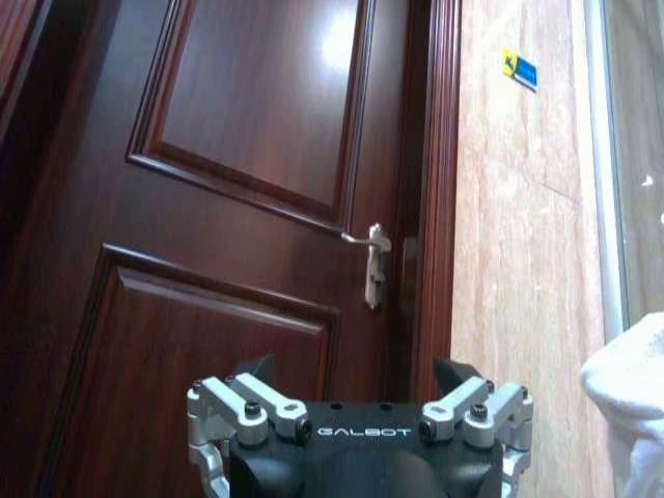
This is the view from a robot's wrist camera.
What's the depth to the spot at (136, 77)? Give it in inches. ~25.6 inches.
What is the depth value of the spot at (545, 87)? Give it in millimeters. ~962 millimeters.
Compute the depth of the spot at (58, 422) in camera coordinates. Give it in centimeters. ~52.1 centimeters.
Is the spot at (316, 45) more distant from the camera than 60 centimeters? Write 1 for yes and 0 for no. 1
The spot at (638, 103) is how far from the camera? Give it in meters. ~1.139 meters.
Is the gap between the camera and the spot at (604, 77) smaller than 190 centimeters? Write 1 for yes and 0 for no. 1
